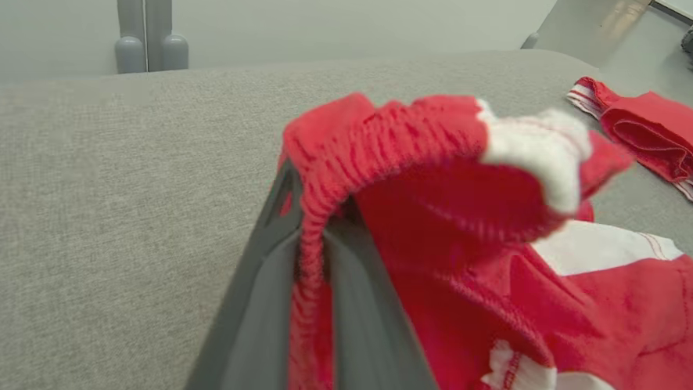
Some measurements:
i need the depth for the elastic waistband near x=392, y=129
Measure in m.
0.074 m
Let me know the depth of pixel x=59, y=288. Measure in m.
0.151 m
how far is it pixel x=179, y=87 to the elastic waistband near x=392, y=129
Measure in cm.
24.9 cm
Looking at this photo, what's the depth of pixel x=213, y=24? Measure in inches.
21.8 in
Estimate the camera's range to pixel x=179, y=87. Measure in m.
0.271 m
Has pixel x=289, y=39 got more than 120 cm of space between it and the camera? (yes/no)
no
